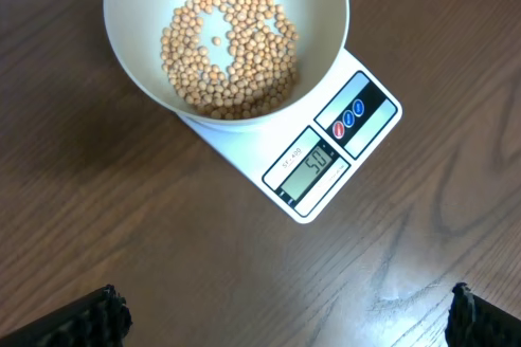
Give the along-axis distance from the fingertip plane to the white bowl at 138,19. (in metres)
0.213m

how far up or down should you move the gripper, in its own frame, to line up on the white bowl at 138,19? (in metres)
0.075m up

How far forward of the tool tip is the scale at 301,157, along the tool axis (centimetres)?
22.6cm

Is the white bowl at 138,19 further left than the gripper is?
Yes

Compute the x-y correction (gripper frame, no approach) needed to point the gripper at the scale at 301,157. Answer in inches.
0.4in to the right; 1.5in down

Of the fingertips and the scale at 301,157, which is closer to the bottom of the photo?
The fingertips

